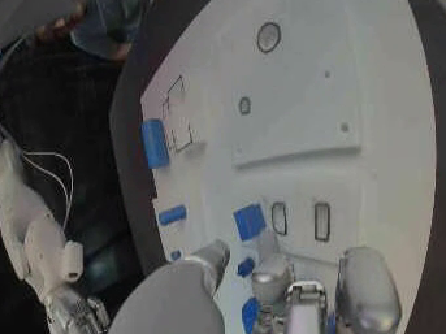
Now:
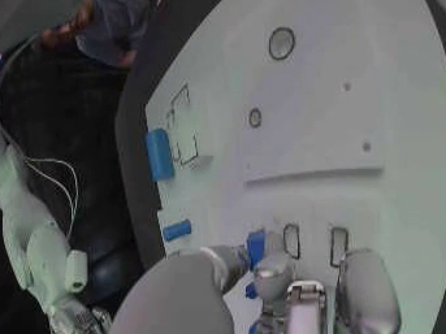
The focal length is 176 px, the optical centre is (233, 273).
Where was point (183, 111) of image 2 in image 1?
[178, 100]
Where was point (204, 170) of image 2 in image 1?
[198, 156]
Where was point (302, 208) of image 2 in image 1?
[288, 187]
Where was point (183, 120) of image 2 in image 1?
[178, 109]
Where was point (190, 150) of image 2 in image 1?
[184, 137]
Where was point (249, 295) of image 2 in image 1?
[240, 274]
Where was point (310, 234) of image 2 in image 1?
[295, 211]
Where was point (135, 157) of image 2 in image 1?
[131, 147]
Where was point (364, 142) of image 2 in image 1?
[343, 123]
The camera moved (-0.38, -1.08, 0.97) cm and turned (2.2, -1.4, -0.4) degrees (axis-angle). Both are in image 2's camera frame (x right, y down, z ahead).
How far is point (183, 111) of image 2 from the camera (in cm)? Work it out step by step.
Match in image 1: (178, 100)
Lens distortion: too large to triangulate
Estimated depth ~ 15.5 cm
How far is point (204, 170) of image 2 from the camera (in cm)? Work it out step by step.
Match in image 1: (198, 156)
Lens distortion: too large to triangulate
Estimated depth ~ 18.8 cm
